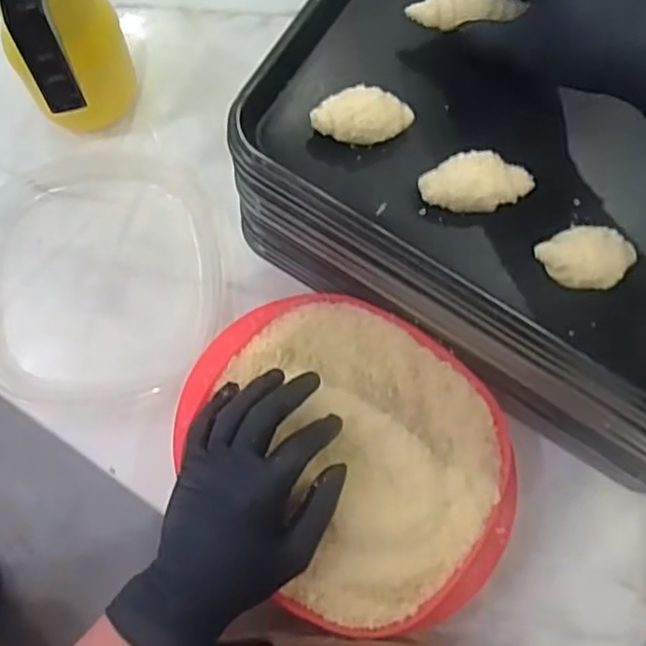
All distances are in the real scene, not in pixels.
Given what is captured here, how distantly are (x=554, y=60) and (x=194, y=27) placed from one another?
409 millimetres

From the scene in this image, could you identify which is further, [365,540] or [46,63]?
[365,540]

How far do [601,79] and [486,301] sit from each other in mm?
135

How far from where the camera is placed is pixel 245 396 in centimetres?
46.0

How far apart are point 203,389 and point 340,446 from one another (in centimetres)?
10.7

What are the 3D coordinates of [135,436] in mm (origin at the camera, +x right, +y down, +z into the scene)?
(-157, 94, 570)

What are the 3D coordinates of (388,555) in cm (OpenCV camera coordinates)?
(4.3, 15.7, 48.9)

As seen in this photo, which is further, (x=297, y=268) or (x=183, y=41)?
(x=183, y=41)

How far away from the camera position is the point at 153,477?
1.851 ft

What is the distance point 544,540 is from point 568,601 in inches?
1.86

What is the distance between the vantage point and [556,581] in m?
0.585

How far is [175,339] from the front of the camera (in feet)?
1.912

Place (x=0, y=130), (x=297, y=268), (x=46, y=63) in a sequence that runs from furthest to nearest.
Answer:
1. (x=0, y=130)
2. (x=297, y=268)
3. (x=46, y=63)

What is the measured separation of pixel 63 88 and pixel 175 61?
211mm

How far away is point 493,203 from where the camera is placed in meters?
0.425

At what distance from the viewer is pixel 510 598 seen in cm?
58.0

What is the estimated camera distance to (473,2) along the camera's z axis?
422 millimetres

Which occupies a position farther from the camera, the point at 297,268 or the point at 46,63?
the point at 297,268

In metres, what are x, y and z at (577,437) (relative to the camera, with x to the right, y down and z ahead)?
(0.182, 0.081, 0.526)

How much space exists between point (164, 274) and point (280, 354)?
151 millimetres

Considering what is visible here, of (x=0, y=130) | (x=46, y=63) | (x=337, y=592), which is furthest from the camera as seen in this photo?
(x=0, y=130)

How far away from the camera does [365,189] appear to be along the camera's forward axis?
0.439 m

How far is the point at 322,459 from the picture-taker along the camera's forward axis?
0.494 meters
